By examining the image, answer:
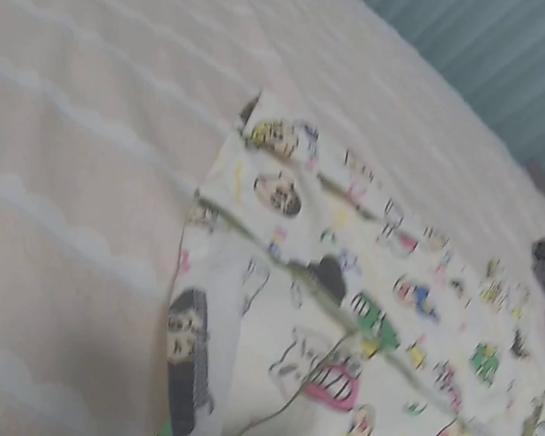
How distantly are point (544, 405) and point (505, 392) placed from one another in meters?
0.12

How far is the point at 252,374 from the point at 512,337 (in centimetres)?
39.7

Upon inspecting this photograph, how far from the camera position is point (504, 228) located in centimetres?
58.9

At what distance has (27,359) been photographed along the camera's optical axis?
4.57 inches

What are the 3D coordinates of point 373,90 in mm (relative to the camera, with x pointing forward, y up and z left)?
(521, 207, -159)

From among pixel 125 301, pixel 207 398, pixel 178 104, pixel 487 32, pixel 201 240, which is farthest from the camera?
pixel 487 32

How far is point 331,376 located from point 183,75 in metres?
0.27

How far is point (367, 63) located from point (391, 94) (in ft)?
0.25

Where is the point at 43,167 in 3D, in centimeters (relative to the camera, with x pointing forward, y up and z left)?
(17.2, 3.4, 13.1)

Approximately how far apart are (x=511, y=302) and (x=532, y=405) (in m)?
0.15

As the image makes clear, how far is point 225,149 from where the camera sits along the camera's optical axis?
9.85 inches

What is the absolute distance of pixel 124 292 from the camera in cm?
15.7

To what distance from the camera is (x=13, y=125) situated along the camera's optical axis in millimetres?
175

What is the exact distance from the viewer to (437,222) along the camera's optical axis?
40.3 cm

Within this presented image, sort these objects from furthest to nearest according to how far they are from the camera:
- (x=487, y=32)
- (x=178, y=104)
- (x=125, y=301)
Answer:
(x=487, y=32), (x=178, y=104), (x=125, y=301)

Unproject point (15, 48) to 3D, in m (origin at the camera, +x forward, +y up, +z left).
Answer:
(0.208, 0.137, 0.192)

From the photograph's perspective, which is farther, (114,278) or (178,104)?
(178,104)

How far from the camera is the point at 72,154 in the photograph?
0.19 meters

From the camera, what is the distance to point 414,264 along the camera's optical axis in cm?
31.3

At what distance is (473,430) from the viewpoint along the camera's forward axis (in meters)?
0.23

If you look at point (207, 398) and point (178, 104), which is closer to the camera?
point (207, 398)

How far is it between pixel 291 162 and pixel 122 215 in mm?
144

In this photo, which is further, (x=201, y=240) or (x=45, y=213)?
(x=201, y=240)
